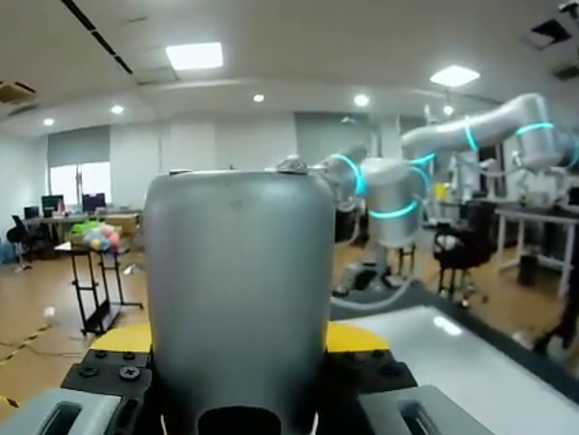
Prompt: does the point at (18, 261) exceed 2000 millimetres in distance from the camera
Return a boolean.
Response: true

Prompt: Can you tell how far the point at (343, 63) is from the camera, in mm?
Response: Maybe 3315 millimetres.

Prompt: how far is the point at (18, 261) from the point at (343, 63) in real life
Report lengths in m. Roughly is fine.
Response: About 6.01 metres, straight-line.

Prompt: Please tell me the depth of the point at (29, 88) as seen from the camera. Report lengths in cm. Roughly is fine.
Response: I'd say 227 centimetres.

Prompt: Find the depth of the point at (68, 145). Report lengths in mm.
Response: Approximately 4013 millimetres.

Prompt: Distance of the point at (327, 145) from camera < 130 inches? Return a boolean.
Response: false

